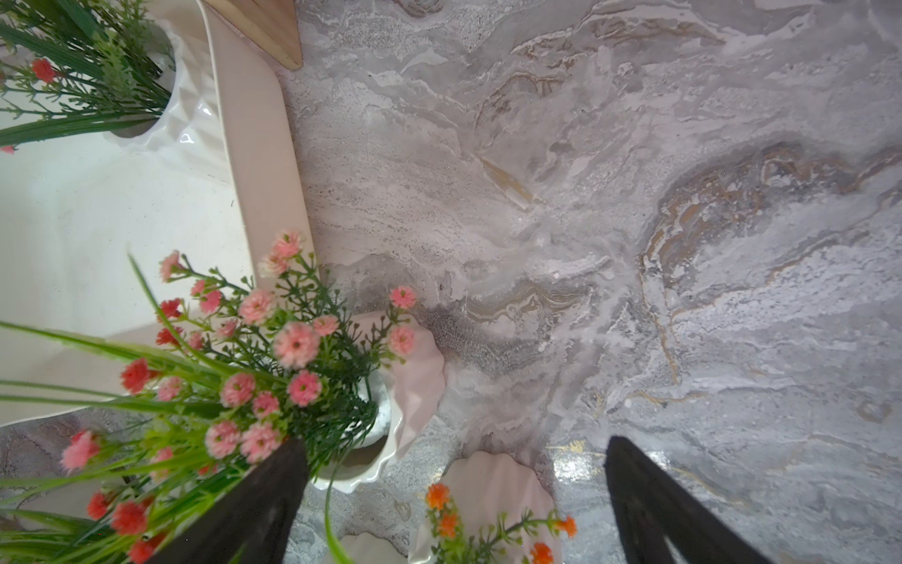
Prompt: Straight-line distance from the fingertips of the gripper to the pink-blossomed pot at <408, 398>: greater than 5.2 inches?
A) Yes
B) No
Response: B)

Prompt: Which horizontal direction, as seen in the wrist camera image, should the white flower pot at <493, 484> be moved so it's aligned with the gripper?
A) left
B) right
Response: A)

Prompt: To drag the white flower pot at <493, 484> across to the pink-blossomed pot at <408, 398>, does it go up or down in the image?
A) up
B) down
Response: A)

